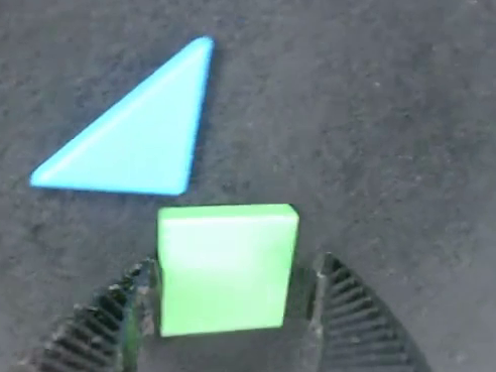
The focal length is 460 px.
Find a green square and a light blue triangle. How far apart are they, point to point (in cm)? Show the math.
Green square: pixel (226, 255), depth: about 12.0 cm
Light blue triangle: pixel (136, 149), depth: about 10.3 cm
Offset in the image plane: about 3.3 cm
Depth offset = 12.0 - 10.3 = 1.7 cm
Total distance = sqrt(offset in the image plane^2 + depth offset^2) = sqrt(3.3^2 + 1.7^2) = 3.7 cm
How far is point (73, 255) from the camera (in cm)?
12.0
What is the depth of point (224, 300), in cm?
12.6
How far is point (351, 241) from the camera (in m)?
0.136
